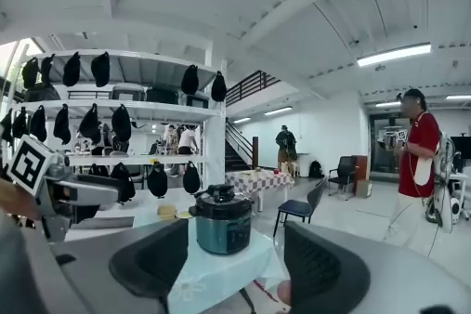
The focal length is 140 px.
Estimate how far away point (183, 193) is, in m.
1.408
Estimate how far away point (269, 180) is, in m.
1.712
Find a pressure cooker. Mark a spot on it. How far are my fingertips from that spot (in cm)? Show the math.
Where the fingertips would meet: at (226, 220), depth ≈ 10.7 cm
Pressure cooker: at (222, 222), depth ≈ 48.8 cm
Forward = object depth − fingertip depth = 48.8 − 10.7 = 38.1 cm
Right of the fingertips ≈ -4.2 cm
Down from the fingertips ≈ 19.8 cm
Total distance = √(forward² + right² + down²) = √(38.1² + (-4.2)² + 19.8²) = 43.1 cm
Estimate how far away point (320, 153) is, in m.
3.968
